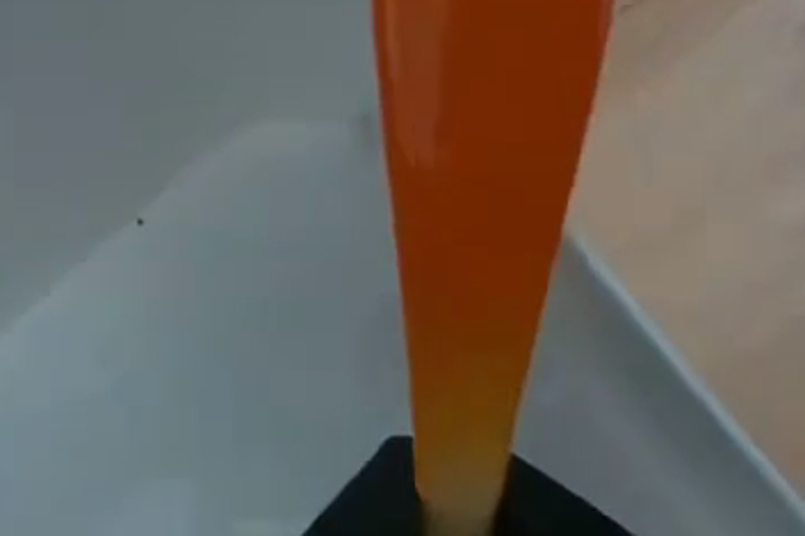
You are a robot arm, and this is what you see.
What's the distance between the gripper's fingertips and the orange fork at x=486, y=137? I estimate 5.5 cm.
